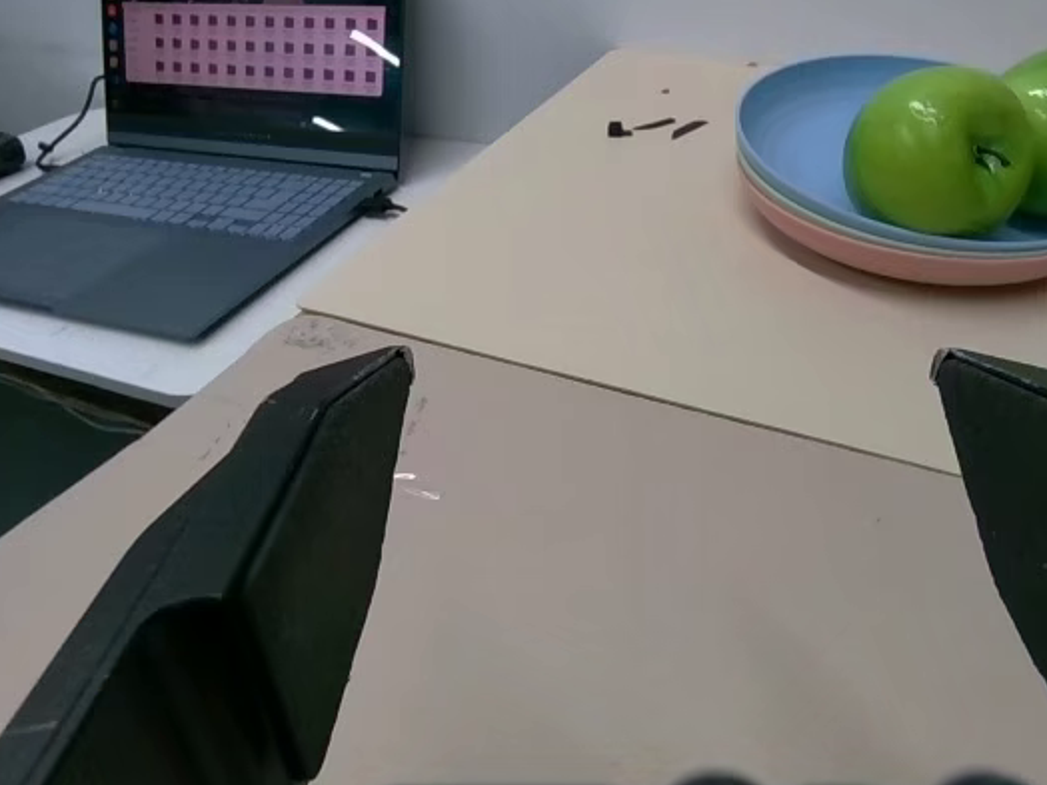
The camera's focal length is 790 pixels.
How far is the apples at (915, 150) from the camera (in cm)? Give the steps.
Actual size ≈ 7.5 cm
Edges: (846, 150), (1036, 150)
Size in the image = 1036 - 846 = 190 px
Distance from the camera = focal length · actual size / size in the image = 790 · 7.5 / 190 = 31.2 cm
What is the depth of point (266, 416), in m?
0.076
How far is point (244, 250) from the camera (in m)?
0.558
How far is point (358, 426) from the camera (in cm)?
8.3
